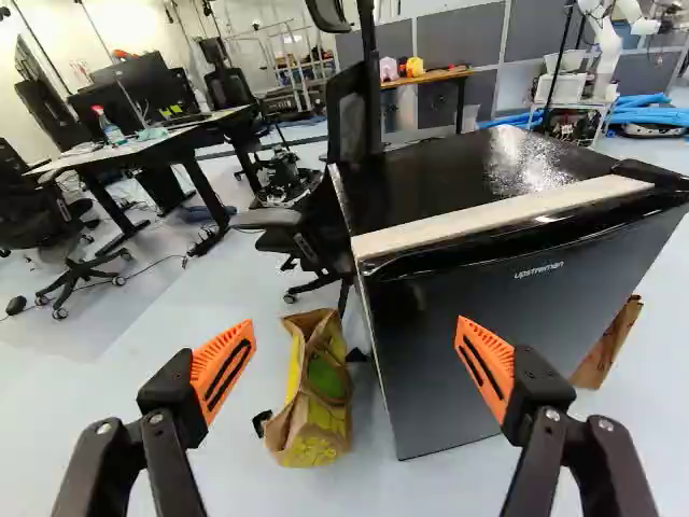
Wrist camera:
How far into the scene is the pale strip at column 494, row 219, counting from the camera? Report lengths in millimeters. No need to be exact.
331 mm
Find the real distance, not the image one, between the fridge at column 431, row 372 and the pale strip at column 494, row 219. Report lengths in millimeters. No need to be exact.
288 mm
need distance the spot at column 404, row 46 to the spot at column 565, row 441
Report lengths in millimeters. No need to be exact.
3390 mm
